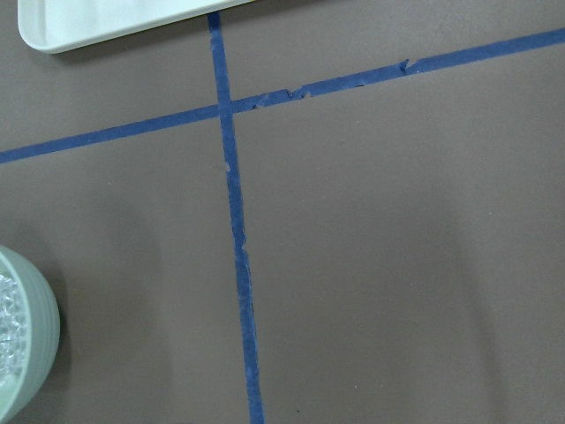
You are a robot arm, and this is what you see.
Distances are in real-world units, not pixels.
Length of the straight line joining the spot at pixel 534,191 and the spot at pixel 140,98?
28.5 centimeters
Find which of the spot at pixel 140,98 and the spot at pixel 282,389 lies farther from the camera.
the spot at pixel 140,98
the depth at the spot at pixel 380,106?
27.9 centimeters
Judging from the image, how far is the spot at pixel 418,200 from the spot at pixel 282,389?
15.2 centimeters
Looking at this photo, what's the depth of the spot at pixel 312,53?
29.4 centimeters
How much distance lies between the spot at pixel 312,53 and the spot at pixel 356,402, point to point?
23.9 centimeters
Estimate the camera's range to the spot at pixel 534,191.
25.3 centimeters
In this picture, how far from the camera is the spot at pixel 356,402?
25.8 centimeters
